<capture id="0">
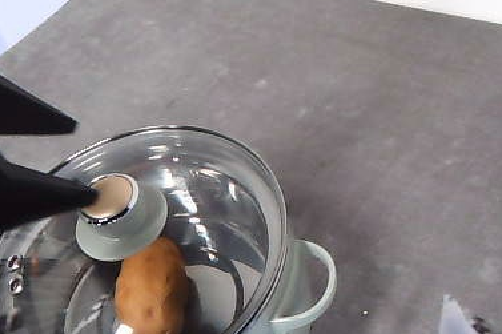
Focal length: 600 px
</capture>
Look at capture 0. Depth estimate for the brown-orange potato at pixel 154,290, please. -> That's 47.2 centimeters.
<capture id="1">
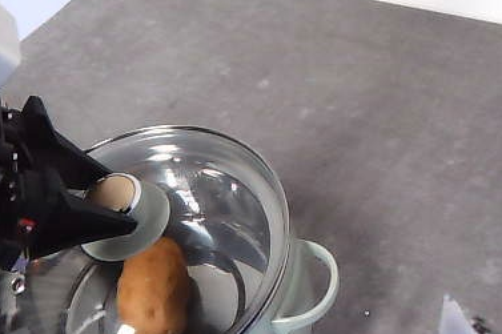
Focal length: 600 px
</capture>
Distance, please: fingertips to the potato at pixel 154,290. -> My estimate: 34.5 centimeters.
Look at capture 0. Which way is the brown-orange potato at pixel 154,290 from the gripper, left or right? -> Left, judging by the image.
